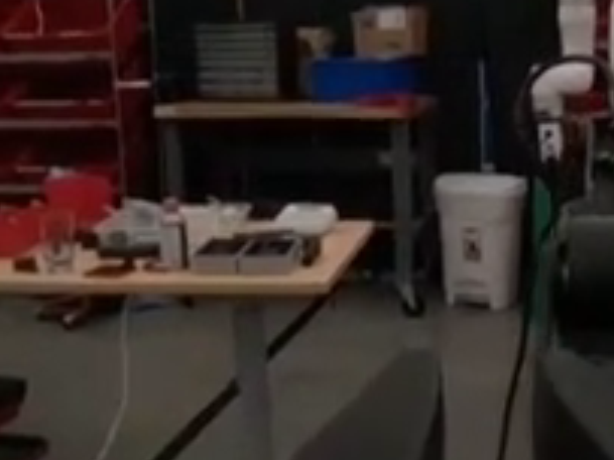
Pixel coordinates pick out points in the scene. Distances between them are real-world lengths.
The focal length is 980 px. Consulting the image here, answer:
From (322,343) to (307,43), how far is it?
1.757 metres

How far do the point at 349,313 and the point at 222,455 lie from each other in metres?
1.704

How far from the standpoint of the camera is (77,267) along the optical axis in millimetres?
2661

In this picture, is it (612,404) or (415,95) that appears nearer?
(612,404)

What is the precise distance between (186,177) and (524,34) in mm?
2020

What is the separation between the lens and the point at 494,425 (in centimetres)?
349.5

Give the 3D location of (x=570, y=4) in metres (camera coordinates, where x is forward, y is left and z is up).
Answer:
(2.487, -0.685, 0.586)

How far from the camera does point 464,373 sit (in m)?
3.984

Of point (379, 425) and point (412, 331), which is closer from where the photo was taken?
point (379, 425)

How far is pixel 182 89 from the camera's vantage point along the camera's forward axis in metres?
5.630

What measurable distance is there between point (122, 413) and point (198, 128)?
82.15 inches

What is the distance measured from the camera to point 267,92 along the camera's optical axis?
5347mm

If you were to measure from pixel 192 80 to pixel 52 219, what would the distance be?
2.845m

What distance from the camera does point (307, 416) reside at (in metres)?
3.689

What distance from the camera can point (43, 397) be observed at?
4.028 meters

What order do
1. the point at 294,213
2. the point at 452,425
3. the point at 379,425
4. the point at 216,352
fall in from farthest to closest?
1. the point at 216,352
2. the point at 452,425
3. the point at 294,213
4. the point at 379,425

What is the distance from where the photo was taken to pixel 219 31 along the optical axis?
5.392 metres

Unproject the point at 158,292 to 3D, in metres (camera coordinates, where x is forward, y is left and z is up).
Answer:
(2.480, 0.360, -0.154)

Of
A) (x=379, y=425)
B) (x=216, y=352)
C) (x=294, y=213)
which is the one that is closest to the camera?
(x=379, y=425)

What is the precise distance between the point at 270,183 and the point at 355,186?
0.470 metres

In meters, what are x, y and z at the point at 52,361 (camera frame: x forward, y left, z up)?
(4.470, 1.109, -0.582)

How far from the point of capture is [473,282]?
4.843m
